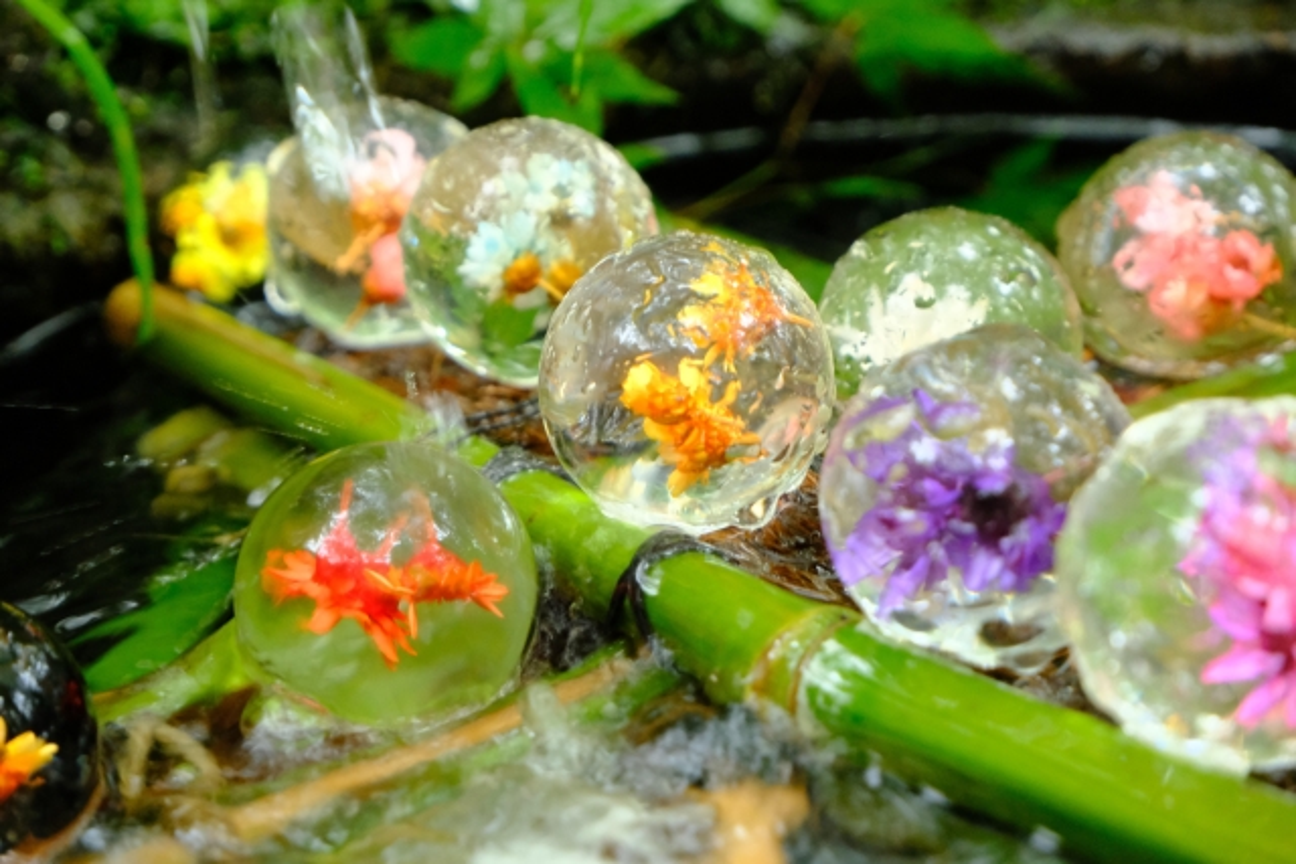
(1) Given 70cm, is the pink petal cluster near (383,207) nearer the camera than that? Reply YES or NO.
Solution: YES.
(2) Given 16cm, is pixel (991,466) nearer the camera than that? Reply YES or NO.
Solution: NO.
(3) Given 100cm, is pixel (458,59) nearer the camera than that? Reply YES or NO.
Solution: YES.
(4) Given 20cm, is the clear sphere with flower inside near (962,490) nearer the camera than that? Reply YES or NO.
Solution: NO.
